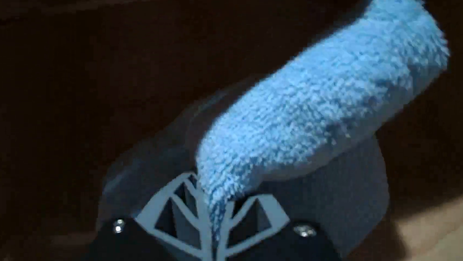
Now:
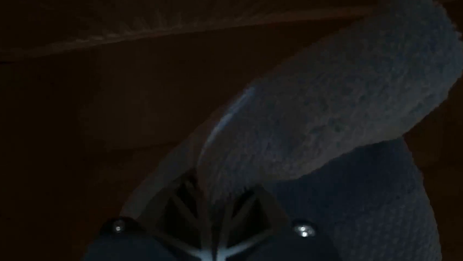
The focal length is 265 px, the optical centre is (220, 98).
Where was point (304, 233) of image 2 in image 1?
on the gripper
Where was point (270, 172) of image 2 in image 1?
moved
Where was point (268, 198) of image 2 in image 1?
on the gripper
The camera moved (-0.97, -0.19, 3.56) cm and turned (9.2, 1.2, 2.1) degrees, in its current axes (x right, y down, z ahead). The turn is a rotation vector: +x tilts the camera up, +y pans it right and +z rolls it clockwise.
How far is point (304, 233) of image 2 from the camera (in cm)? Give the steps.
In image 1: it moves with the camera, so can't triangulate
Depth by eye: about 7.3 cm
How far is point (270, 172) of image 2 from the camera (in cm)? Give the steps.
In image 1: it moved, so can't triangulate
Depth by eye: about 9.5 cm
